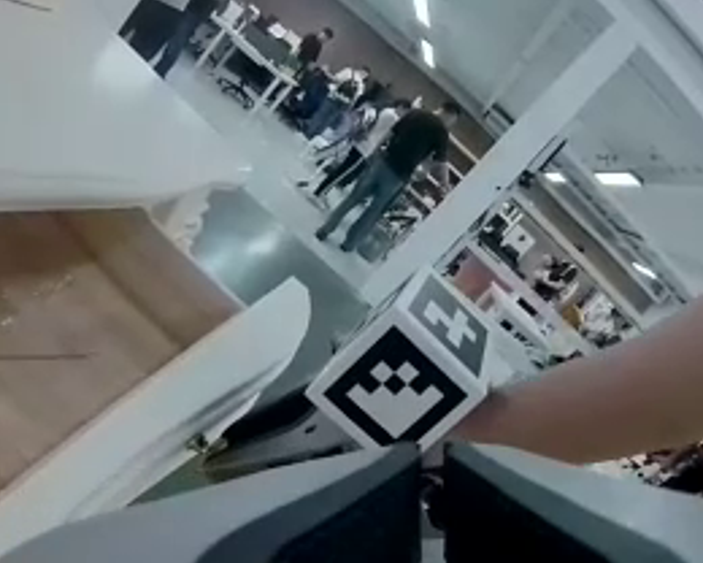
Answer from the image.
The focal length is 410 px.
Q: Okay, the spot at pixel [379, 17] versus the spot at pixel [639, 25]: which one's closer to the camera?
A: The spot at pixel [639, 25].
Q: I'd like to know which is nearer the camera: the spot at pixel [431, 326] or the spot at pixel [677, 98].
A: The spot at pixel [431, 326].
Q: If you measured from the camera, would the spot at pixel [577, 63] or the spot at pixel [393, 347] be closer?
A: The spot at pixel [393, 347].
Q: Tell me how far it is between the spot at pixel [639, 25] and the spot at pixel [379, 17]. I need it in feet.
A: 11.1 ft.
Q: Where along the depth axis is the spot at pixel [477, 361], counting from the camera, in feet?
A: 0.7 ft.
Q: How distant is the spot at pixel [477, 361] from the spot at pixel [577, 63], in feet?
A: 8.0 ft.
